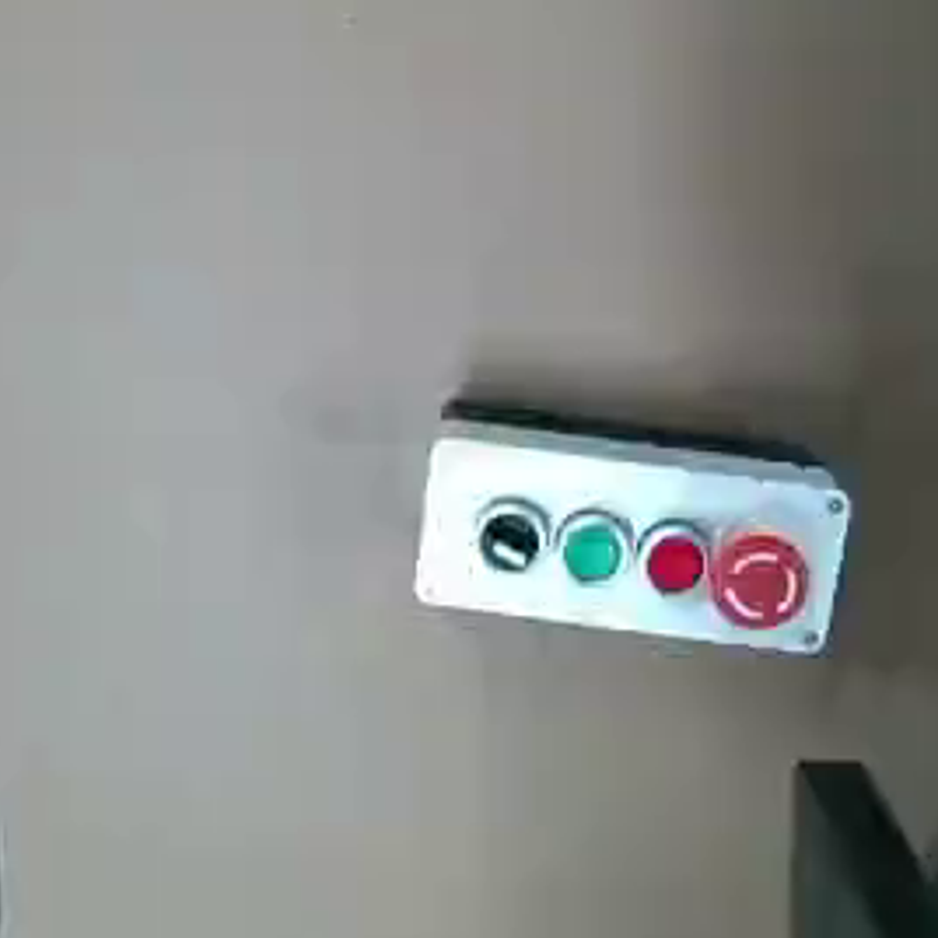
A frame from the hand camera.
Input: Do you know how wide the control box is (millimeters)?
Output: 80 millimetres
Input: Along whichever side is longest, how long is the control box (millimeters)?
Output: 170 millimetres
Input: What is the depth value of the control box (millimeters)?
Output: 543 millimetres
